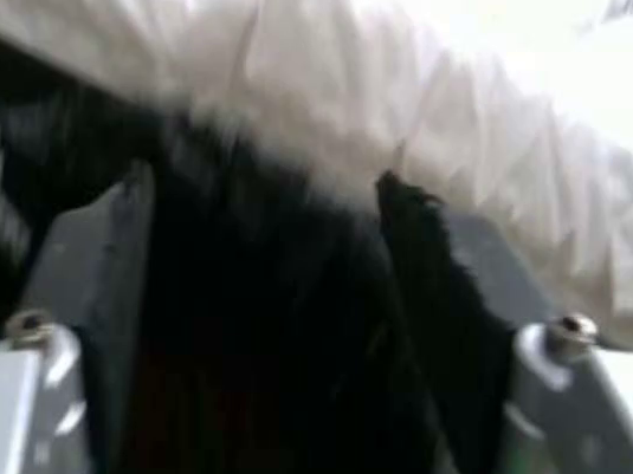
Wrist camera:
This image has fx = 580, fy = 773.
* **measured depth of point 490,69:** 0.789 m
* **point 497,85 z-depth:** 0.793 m
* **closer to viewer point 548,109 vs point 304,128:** Point 304,128
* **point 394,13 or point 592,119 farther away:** Point 592,119
